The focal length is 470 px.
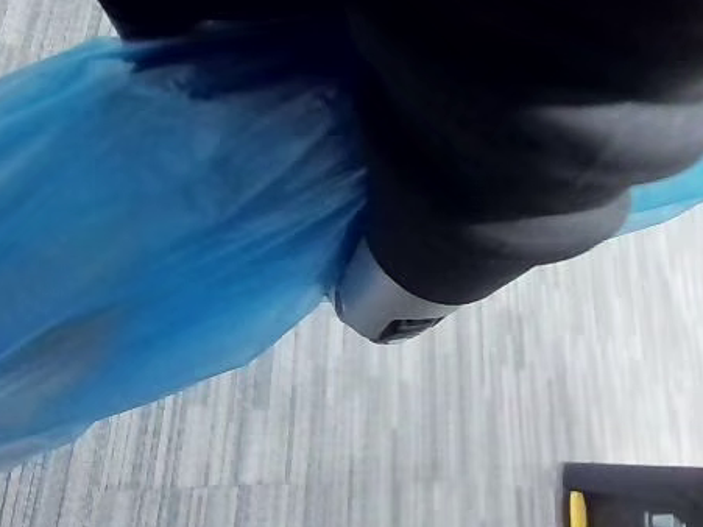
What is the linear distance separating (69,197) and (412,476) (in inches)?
39.28

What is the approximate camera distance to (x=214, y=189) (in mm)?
87

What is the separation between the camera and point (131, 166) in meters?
0.086

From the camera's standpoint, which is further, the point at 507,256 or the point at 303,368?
the point at 303,368

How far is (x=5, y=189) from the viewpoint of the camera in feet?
0.284

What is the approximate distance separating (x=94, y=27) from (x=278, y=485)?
0.732m

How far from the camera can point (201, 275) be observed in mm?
94

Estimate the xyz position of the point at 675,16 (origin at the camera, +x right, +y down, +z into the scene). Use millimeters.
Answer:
(30, -23, 42)

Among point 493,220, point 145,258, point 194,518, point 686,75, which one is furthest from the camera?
point 194,518

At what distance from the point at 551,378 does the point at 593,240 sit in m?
1.578

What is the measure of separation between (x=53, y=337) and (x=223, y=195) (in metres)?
0.046

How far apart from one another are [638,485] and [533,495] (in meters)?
0.341

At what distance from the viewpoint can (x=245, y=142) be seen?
8.5cm

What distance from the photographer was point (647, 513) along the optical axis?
4.318 ft

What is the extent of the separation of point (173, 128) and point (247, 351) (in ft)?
0.182

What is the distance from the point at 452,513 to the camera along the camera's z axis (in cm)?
103.5

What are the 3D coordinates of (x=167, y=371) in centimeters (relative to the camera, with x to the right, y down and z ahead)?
(-4.2, 2.4, 11.0)

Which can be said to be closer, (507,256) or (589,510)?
(507,256)

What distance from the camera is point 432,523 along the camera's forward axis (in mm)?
984

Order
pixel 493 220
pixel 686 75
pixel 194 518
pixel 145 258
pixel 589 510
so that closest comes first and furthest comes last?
pixel 686 75
pixel 493 220
pixel 145 258
pixel 194 518
pixel 589 510

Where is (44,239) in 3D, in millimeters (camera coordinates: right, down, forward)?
(-56, -5, 90)

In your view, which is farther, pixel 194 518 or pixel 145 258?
pixel 194 518

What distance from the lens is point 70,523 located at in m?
0.575
